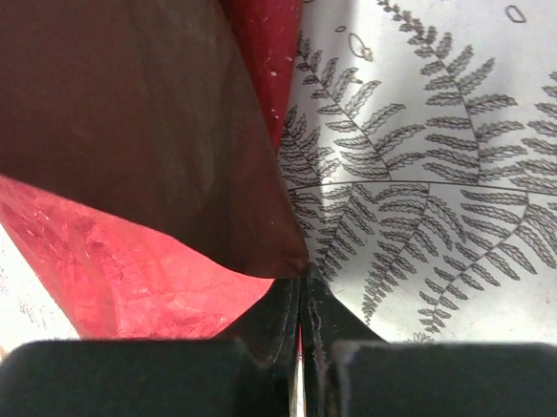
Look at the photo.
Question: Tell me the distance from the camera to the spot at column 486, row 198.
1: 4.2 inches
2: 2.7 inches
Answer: 1: 4.2 inches

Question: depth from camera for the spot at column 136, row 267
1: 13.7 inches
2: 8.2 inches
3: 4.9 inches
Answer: 2: 8.2 inches

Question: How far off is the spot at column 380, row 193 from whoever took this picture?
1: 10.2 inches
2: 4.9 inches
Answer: 2: 4.9 inches

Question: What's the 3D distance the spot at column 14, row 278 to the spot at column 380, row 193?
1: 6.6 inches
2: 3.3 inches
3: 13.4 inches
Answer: 3: 13.4 inches

